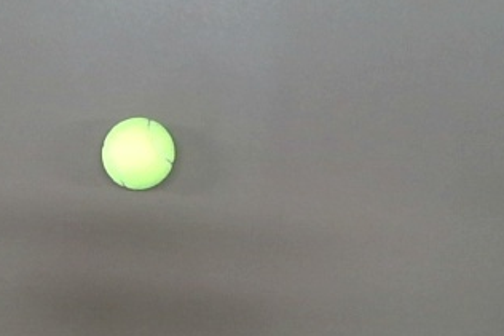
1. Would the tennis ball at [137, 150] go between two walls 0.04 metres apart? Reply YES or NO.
NO.
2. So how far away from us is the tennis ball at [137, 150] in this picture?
About 56.3 centimetres.
